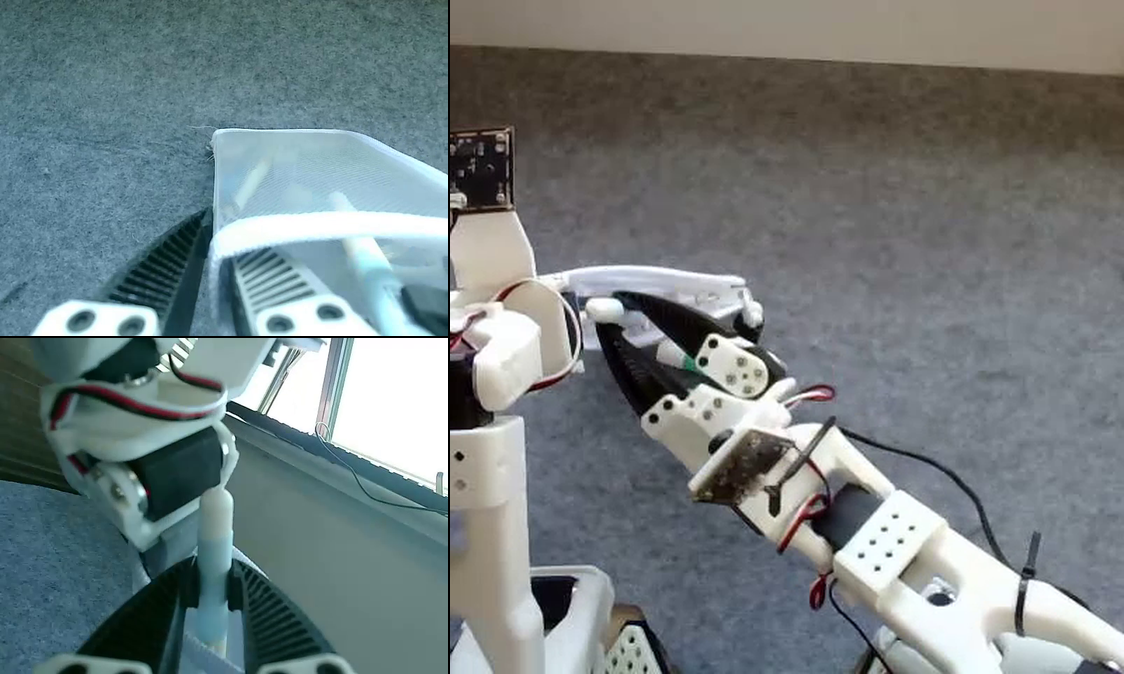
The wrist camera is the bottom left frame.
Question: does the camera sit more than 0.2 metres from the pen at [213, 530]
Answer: No

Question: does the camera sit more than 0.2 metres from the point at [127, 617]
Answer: No

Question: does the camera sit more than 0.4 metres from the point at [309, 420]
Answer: Yes

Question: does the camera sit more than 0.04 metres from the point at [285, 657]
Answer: Yes

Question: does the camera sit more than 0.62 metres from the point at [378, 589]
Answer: No

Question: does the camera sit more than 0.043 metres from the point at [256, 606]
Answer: Yes

